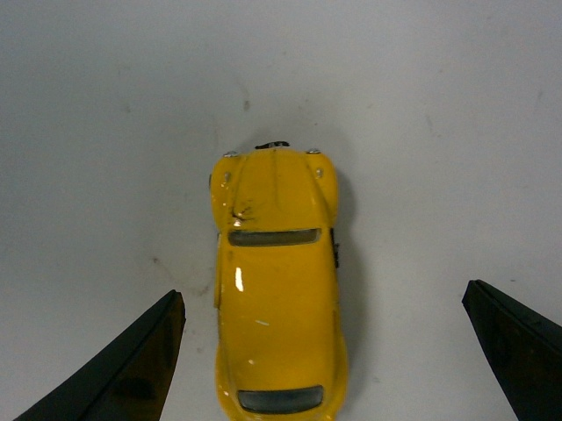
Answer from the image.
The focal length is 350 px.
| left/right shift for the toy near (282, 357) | Left: 0.008 m |
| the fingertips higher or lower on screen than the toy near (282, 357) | Higher |
